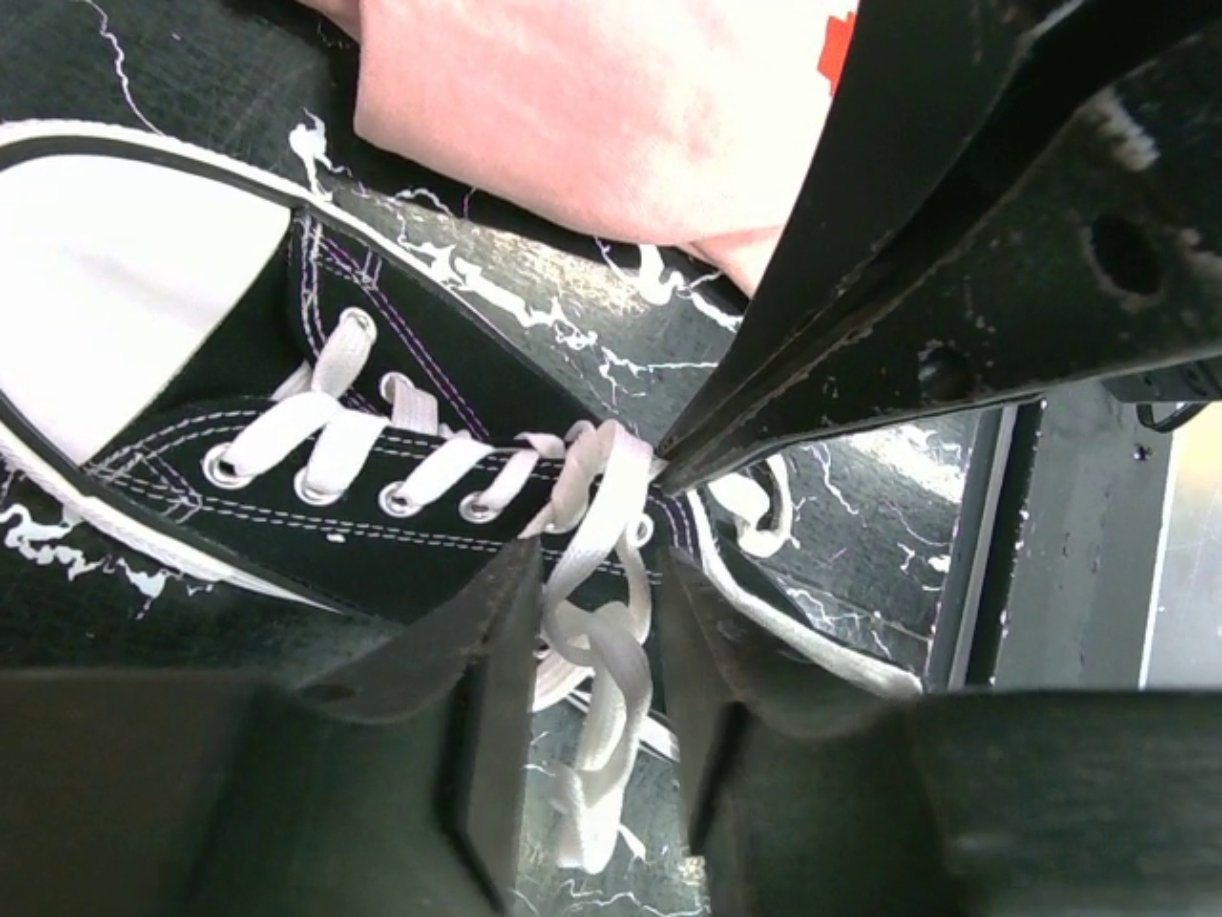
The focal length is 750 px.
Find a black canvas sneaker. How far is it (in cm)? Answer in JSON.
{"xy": [239, 383], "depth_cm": 14.8}
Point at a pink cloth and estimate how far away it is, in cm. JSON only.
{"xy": [659, 123], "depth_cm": 22.4}
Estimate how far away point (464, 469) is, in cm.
15.5
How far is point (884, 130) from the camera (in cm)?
8.0
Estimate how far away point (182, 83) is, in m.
0.183
